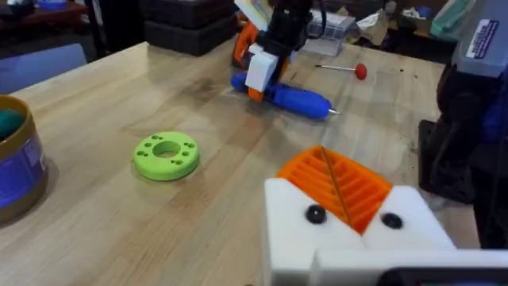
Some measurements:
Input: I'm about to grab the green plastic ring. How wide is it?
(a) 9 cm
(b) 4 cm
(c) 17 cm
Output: a
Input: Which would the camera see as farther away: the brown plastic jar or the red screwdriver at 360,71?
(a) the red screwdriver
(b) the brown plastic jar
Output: a
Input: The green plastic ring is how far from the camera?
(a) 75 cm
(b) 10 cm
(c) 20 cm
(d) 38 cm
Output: d
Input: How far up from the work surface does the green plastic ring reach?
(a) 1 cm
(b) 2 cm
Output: b
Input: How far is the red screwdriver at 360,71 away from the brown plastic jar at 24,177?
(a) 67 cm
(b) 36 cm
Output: a
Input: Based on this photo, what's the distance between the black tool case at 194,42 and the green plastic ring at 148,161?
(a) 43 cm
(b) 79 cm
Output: a
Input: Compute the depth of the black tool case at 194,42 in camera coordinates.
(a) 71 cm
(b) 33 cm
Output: a
